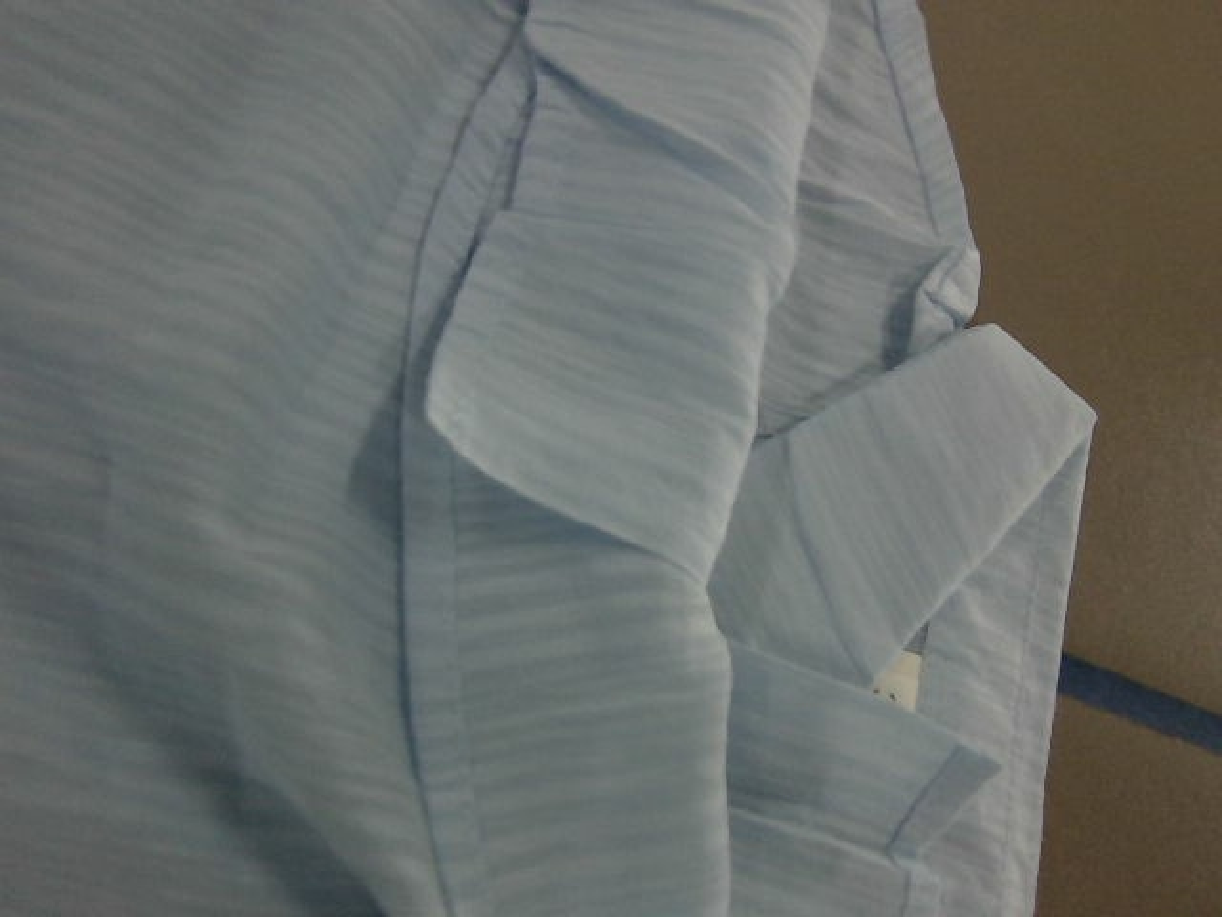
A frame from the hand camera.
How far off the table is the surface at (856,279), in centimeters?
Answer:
roughly 0.0 cm
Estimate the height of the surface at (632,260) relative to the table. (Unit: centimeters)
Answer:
roughly 1.6 cm
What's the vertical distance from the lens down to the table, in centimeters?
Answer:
roughly 16.1 cm
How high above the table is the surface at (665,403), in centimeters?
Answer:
roughly 1.9 cm
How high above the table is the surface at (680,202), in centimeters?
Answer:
roughly 1.9 cm
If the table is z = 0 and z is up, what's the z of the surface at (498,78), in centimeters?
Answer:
roughly 0.0 cm
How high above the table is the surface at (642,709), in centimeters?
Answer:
roughly 1.8 cm
